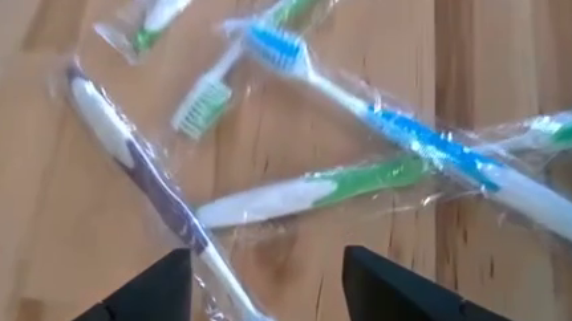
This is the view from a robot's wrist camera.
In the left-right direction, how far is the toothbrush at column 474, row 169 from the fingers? 9.0 centimeters right
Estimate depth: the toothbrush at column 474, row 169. about 17.9 centimeters
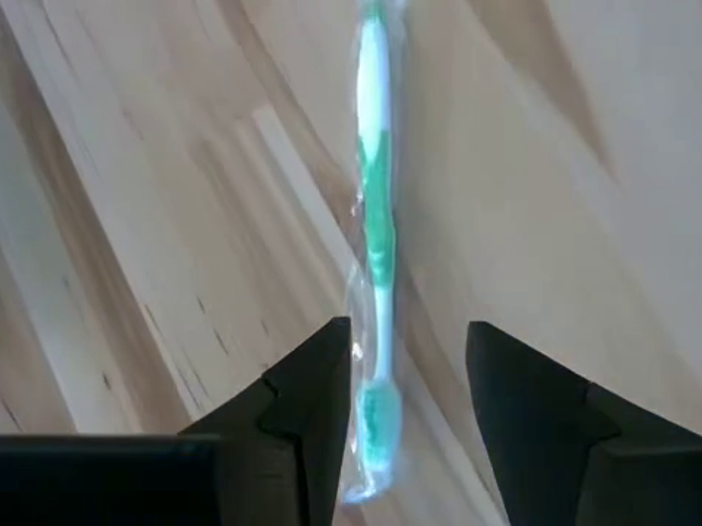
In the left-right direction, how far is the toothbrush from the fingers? 0.6 centimeters left
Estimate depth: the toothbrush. about 17.9 centimeters
